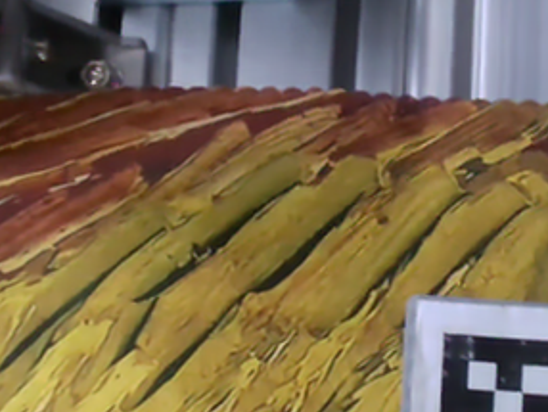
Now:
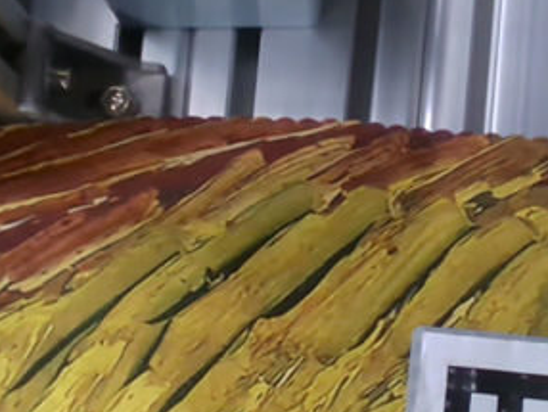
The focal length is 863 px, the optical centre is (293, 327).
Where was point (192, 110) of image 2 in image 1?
[174, 81]
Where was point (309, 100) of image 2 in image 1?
[293, 70]
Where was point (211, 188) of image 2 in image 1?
[196, 162]
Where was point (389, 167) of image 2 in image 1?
[377, 136]
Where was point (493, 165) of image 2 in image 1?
[482, 131]
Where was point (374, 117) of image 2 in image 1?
[359, 86]
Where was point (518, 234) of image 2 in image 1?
[510, 199]
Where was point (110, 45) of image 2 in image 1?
[88, 20]
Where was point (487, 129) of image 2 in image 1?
[474, 94]
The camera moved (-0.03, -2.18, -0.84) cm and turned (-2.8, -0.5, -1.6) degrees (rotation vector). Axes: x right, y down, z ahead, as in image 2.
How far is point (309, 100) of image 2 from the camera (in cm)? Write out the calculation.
In image 1: (293, 70)
Lens distortion: small
With the camera's turn undone = (293, 70) rotated by (2.8, 0.5, 1.6) degrees = (308, 24)
Shift in y = 24 − 100 = -76 px
Pixels from centre = 24 − 327 = -303 px
Depth = (focal length × move down − pixels from centre × move ahead) ÷ shift = (863 × (-2.18) − (-303) × (-0.84)) ÷ (-76) = (-1881.34 − 254.52) ÷ (-76) = -2135.86 ÷ (-76) = 28.1 cm
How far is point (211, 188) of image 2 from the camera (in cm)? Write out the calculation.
In image 1: (196, 162)
Lens distortion: small
With the camera's turn undone = (196, 162) rotated by (2.8, 0.5, 1.6) degrees = (208, 115)
Shift in y = 115 − 188 = -73 px
Pixels from centre = 115 − 327 = -212 px
Depth = (focal length × move down − pixels from centre × move ahead) ÷ shift = (863 × (-2.18) − (-212) × (-0.84)) ÷ (-73) = (-1881.34 − 178.08) ÷ (-73) = -2059.42 ÷ (-73) = 28.2 cm
